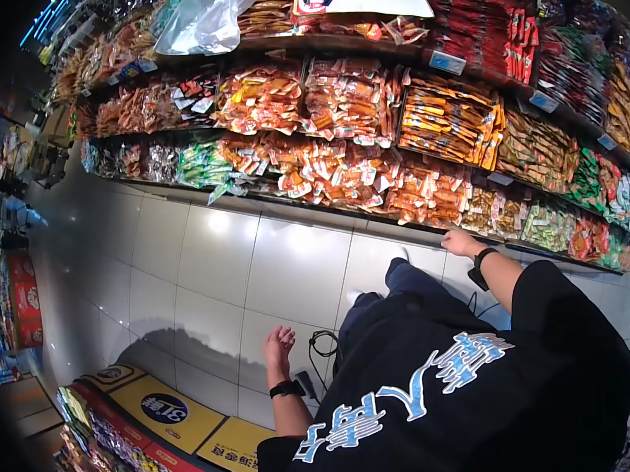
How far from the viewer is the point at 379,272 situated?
1.412 m

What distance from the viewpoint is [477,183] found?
2.627 feet

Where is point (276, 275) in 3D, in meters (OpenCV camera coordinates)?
(-0.282, 0.281, 1.808)

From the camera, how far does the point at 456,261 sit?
56.78 inches

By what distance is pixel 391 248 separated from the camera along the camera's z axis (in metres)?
1.421

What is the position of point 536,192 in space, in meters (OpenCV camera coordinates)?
(0.884, -0.186, 0.727)

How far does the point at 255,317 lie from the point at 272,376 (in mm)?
1125

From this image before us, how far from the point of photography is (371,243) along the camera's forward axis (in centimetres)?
146.8

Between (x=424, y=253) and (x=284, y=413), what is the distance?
1261 mm

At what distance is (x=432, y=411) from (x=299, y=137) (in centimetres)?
83.6

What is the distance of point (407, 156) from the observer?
808 mm

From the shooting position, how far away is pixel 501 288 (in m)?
0.419

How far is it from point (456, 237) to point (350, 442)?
571 millimetres

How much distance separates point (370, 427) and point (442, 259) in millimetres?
1452

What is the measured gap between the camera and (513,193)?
2.509 ft

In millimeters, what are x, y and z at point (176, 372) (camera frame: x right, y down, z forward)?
(-1162, 1066, 1613)

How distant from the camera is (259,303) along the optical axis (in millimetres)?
1618
